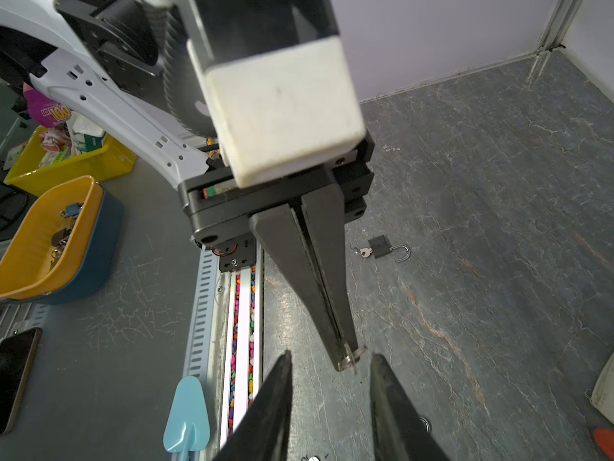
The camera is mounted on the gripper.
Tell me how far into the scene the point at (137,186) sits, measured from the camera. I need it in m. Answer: It's roughly 0.695m from the lens.
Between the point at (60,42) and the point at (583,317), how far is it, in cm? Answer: Close to 64.0cm.
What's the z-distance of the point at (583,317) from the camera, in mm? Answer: Roughly 319mm.
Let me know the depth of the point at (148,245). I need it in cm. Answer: 59.5cm or so.
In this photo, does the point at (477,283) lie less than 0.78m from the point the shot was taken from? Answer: Yes.
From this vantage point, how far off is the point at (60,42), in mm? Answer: 231mm from the camera.
